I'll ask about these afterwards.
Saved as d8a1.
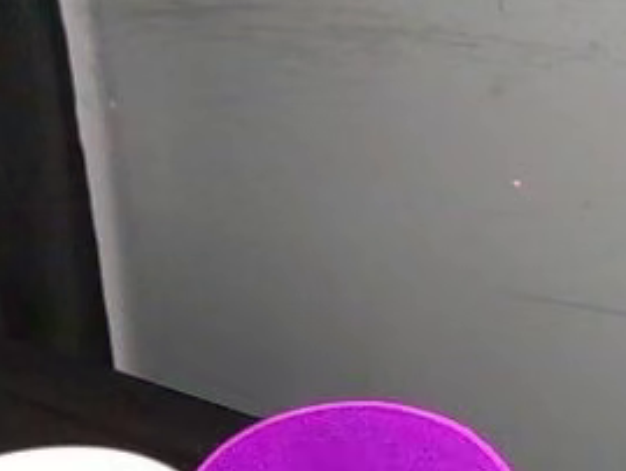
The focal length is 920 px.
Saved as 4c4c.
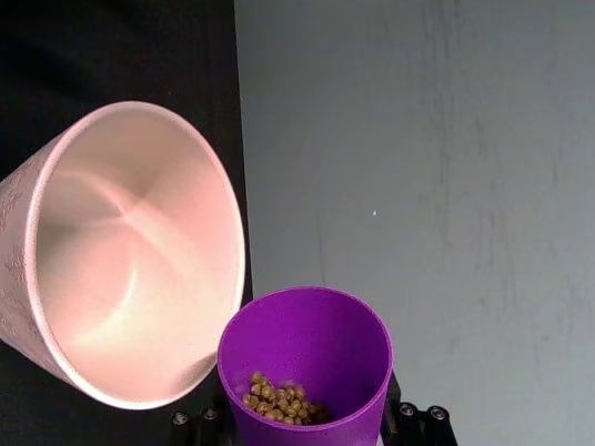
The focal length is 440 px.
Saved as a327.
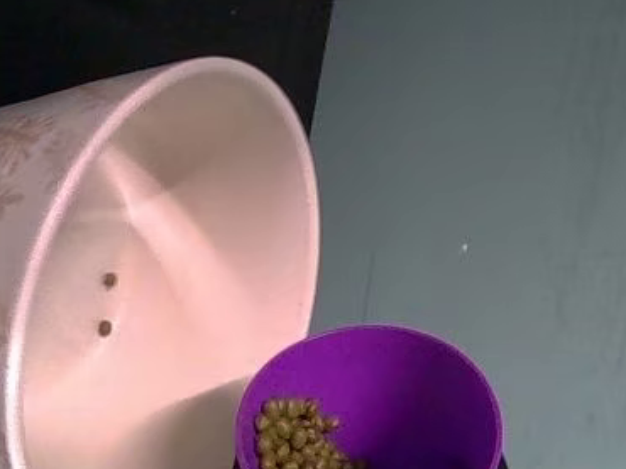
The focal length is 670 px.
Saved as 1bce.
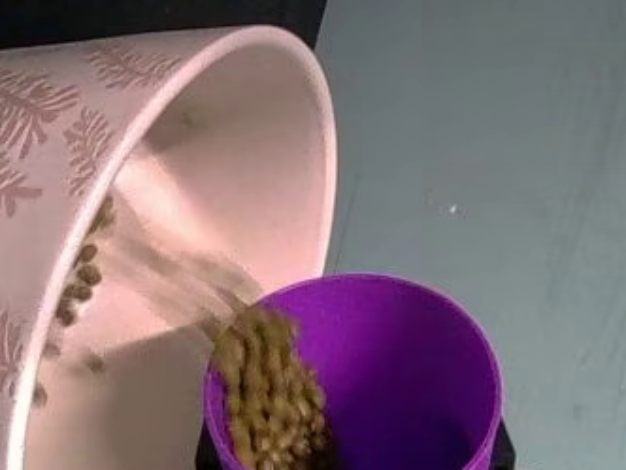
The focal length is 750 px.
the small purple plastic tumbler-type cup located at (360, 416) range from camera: 16.7 cm
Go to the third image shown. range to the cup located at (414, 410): 15.6 cm
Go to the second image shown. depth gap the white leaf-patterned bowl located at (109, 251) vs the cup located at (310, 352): 8.5 cm
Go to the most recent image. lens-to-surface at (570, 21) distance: 61.2 cm
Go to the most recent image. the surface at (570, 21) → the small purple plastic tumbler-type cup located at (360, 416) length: 53.7 cm
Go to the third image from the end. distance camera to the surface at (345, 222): 67.6 cm
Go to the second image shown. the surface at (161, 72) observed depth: 31.1 cm
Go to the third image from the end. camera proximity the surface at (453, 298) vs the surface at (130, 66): the surface at (130, 66)
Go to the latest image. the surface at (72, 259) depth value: 11.4 cm
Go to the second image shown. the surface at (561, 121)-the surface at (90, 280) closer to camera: the surface at (90, 280)
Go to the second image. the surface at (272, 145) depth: 72.9 cm
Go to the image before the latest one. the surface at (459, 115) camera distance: 65.1 cm
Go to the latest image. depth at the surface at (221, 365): 14.8 cm
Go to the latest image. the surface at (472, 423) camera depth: 15.1 cm
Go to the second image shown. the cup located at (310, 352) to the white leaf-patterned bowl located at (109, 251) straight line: 14.4 cm
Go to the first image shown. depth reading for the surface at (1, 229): 87.2 cm
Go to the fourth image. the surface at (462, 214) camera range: 64.5 cm
